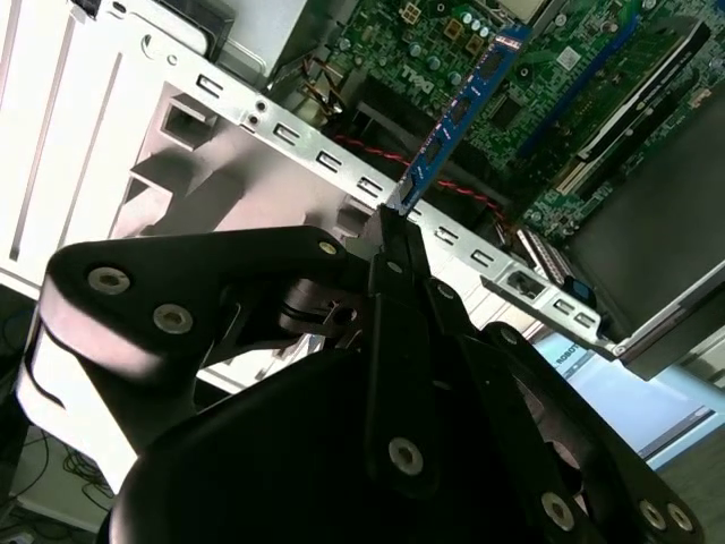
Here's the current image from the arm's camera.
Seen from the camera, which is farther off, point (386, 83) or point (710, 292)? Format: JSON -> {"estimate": "point (386, 83)"}
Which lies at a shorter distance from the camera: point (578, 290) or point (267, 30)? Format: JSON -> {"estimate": "point (267, 30)"}
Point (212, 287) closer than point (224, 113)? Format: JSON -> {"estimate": true}
